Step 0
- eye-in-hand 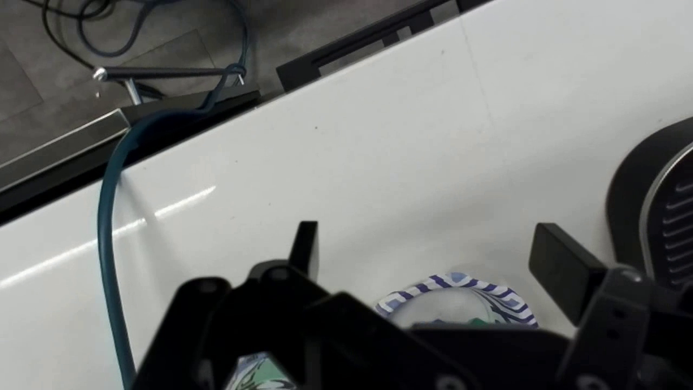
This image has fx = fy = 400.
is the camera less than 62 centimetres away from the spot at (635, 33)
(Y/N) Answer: Y.
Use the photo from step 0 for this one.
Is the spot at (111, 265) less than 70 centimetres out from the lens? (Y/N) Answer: Y.
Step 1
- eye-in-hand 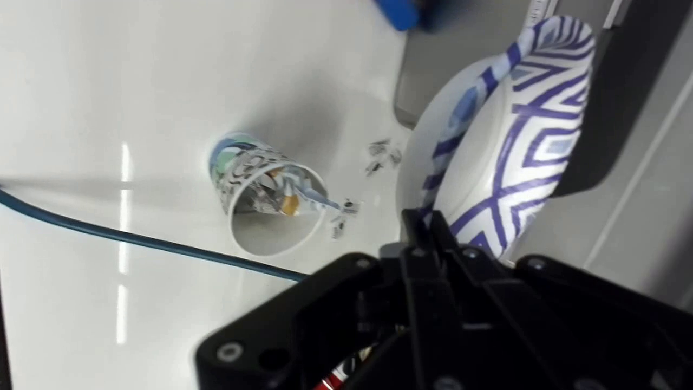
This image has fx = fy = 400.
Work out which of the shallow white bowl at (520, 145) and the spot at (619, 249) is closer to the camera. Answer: The shallow white bowl at (520, 145).
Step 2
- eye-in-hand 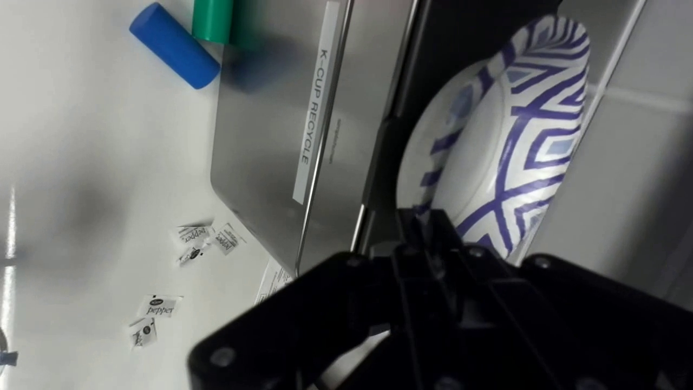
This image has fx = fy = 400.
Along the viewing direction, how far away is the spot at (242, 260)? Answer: 43.4 centimetres.
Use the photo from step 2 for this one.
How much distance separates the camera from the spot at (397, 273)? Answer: 11.6 centimetres.
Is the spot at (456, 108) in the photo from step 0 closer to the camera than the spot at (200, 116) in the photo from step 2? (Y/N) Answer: Y.
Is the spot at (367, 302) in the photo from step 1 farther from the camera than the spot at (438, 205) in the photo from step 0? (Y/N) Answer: N.
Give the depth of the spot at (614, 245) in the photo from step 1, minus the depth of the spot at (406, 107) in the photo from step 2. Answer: 53.3 centimetres.
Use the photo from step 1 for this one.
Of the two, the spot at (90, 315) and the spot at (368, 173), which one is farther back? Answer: The spot at (368, 173).
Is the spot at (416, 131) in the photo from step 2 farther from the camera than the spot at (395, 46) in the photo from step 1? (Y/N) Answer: N.
